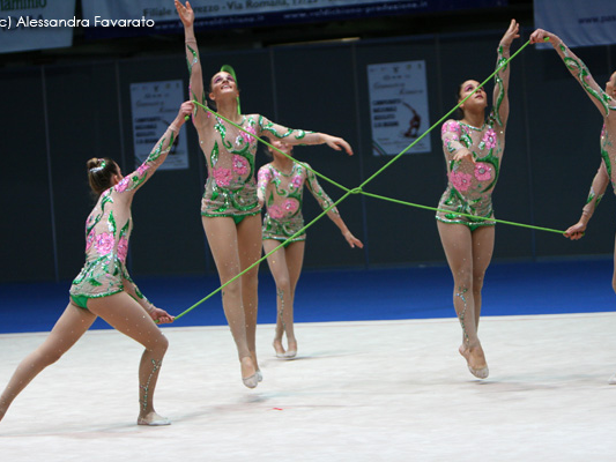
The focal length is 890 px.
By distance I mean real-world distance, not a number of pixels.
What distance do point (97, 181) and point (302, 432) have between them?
1.62 metres

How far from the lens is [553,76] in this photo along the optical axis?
12.5 meters

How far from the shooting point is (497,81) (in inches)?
208

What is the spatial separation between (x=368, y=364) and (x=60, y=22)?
821 cm

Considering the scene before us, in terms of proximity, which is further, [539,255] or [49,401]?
[539,255]

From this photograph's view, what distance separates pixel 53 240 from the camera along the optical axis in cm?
1422

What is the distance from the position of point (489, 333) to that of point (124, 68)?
347 inches

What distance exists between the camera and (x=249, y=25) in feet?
39.5

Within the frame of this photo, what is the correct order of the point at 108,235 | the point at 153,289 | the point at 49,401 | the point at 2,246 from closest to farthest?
1. the point at 108,235
2. the point at 49,401
3. the point at 153,289
4. the point at 2,246

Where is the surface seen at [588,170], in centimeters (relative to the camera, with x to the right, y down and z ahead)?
(389, -84, 1234)

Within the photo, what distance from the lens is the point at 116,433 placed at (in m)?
4.27

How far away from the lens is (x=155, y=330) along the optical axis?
14.3 ft

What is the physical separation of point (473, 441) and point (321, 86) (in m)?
9.99

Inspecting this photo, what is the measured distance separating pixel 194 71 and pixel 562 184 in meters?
8.42

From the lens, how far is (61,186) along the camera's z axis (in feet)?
46.3

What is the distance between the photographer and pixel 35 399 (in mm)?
5252

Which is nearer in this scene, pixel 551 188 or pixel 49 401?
pixel 49 401

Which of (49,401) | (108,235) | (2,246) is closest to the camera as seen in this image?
(108,235)

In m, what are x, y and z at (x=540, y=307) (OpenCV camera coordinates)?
(2.14, 0.71, 8.22)

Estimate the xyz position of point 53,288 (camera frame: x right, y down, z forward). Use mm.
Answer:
(-3724, 838, 13136)

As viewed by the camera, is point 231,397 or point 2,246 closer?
point 231,397

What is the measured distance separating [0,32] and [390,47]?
5.46 m

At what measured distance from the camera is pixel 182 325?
8.36 metres
